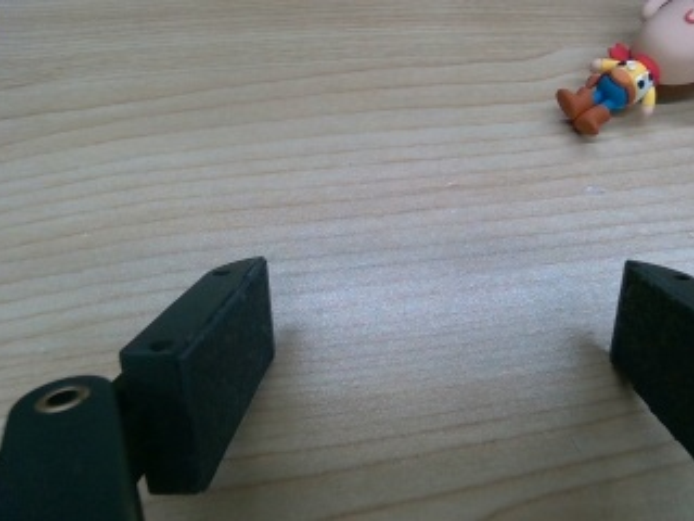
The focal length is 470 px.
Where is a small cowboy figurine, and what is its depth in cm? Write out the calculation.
Pixel: (621, 83)
Endpoints: (563, 109), (658, 73)
Apparent size = sqrt((658 - 563)**2 + (109 - 73)**2) = 102 px
True size ~ 2.8 cm
Distance = focal length * true size / apparent size = 470 * 2.8 / 102 = 12.9 cm
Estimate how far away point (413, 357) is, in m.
0.103
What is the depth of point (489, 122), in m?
0.136
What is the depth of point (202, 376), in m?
0.064
